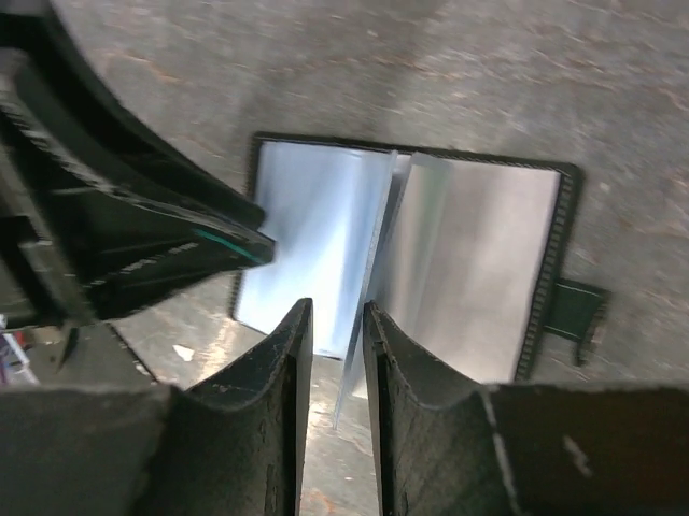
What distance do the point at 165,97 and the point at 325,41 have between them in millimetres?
120

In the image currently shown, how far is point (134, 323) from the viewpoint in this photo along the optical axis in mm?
300

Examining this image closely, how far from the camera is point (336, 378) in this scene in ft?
0.699

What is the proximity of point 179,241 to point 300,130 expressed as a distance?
83mm

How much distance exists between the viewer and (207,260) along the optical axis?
182mm

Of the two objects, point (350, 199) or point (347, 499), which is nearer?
point (350, 199)

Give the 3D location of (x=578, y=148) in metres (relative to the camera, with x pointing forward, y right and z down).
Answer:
(0.149, 0.084, -0.040)

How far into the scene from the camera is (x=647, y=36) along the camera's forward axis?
0.136m

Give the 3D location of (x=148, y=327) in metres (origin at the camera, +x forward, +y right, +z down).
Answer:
(0.291, -0.135, 0.047)

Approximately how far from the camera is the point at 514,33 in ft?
0.514

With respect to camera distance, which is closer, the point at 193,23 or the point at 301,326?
the point at 301,326

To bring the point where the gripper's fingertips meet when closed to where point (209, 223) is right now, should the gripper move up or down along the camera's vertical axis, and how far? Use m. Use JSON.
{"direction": "up", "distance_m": 0.032}

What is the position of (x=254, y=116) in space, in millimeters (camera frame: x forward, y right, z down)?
(224, -47, -76)

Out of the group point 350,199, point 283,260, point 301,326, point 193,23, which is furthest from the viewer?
point 193,23

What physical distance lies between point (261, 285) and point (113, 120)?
104mm

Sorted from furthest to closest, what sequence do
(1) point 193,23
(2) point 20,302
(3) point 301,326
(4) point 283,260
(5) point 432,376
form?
1. (1) point 193,23
2. (4) point 283,260
3. (2) point 20,302
4. (3) point 301,326
5. (5) point 432,376

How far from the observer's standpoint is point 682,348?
0.139m

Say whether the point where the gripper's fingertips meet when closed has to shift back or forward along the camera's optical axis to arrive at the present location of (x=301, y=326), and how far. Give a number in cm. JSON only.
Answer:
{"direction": "back", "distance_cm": 3.3}

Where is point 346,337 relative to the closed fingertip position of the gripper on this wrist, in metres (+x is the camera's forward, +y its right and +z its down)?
(0.049, 0.004, 0.019)

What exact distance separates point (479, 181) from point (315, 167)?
0.249ft

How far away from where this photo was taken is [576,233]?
15.2 centimetres

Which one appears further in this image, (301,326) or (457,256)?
(457,256)

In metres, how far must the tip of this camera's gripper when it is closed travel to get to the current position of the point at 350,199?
0.060

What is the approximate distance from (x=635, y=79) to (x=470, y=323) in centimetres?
10.2

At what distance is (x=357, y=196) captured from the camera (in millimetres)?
187

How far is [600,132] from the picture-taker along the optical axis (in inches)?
5.73

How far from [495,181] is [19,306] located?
0.576 feet
